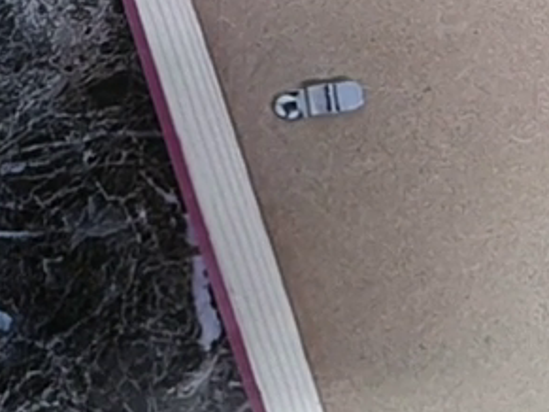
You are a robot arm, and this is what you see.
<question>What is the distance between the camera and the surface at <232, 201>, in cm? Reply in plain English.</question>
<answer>16.9 cm.</answer>
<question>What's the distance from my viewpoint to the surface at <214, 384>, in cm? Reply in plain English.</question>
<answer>The camera is 17.1 cm from the surface at <214, 384>.</answer>
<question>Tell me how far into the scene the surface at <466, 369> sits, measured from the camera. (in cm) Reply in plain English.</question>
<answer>17.5 cm, roughly.</answer>
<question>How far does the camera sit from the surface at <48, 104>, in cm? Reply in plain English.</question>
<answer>Looks like 16.8 cm.</answer>
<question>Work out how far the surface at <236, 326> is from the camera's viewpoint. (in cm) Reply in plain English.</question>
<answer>About 16.8 cm from the camera.</answer>
